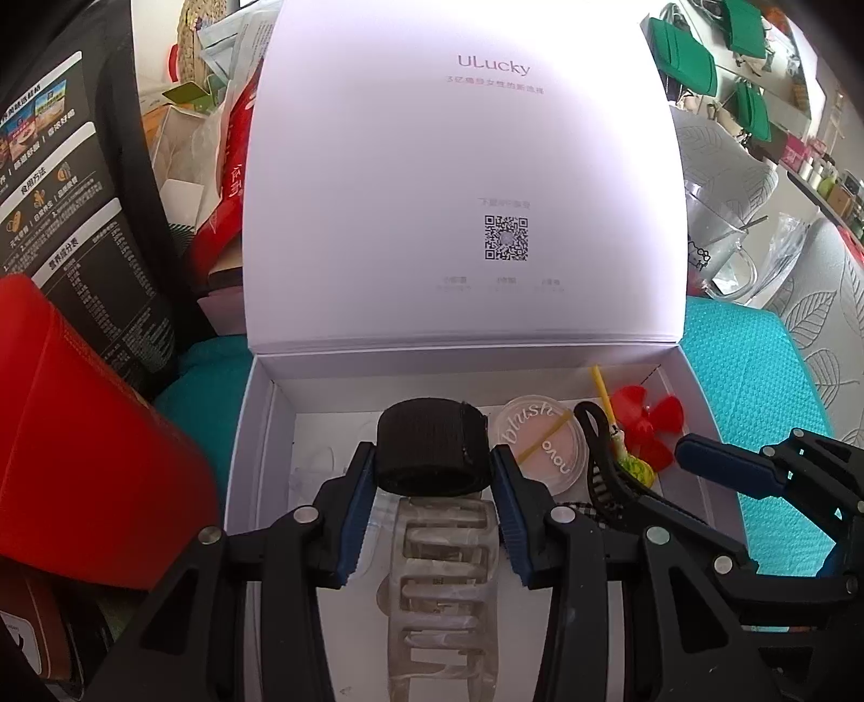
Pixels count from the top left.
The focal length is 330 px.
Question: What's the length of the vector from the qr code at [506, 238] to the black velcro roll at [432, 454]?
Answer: around 8.7 cm

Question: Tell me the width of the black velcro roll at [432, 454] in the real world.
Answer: around 3.7 cm

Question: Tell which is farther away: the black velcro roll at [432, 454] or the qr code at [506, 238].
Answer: the qr code

